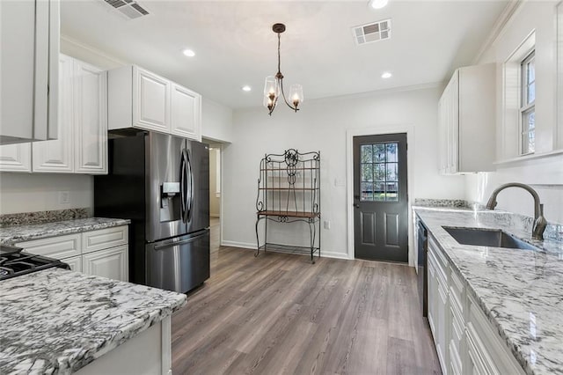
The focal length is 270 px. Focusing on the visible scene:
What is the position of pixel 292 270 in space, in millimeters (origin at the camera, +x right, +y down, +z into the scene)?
(160, 1211, 3861)

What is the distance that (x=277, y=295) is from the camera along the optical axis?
3.02 metres

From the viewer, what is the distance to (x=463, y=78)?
2625 millimetres

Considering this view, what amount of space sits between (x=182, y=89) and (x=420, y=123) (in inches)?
134

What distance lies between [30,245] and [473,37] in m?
4.30

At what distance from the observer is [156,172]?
8.59 ft

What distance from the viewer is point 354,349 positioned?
2031mm

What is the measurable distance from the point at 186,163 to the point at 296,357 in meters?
2.18

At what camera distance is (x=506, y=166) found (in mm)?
2424

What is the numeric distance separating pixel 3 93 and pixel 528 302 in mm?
1509

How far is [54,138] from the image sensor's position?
0.69m

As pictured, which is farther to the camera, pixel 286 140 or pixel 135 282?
pixel 286 140

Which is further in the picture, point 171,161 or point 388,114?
point 388,114

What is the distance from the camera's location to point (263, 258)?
176 inches

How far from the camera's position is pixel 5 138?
2.26 feet

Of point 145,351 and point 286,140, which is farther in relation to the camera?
point 286,140

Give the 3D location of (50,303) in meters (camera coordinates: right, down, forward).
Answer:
(-0.69, 0.35, 0.80)

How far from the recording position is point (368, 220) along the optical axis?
4.31m

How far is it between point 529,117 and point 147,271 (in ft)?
11.8

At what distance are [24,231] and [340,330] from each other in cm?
266

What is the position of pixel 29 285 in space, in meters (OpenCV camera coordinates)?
(-0.89, 0.34, 0.93)

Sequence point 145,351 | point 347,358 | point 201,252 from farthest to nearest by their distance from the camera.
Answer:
point 201,252, point 347,358, point 145,351

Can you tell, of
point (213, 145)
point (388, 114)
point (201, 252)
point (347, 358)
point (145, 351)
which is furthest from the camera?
point (213, 145)
